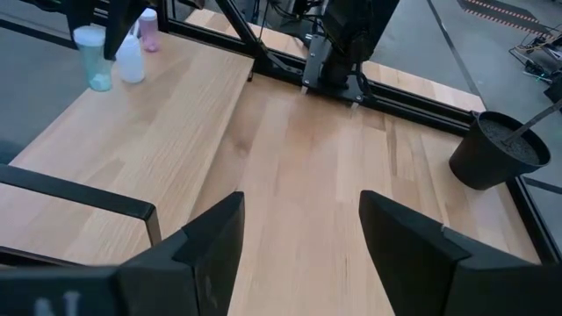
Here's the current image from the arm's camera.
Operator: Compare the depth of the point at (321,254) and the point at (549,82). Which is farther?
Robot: the point at (549,82)
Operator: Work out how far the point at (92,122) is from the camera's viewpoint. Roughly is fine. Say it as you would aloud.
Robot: thirty-five centimetres
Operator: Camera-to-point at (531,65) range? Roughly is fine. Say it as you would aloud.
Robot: three hundred eight centimetres
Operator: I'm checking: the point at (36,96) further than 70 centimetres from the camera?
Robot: yes
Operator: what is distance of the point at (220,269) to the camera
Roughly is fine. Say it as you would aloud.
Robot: seven centimetres
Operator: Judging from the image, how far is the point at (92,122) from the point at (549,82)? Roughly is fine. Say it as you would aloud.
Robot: four hundred eleven centimetres
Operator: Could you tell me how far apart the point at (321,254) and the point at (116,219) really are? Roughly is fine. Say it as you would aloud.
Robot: twenty-four centimetres
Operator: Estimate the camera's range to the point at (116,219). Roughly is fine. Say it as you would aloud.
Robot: twenty-nine centimetres
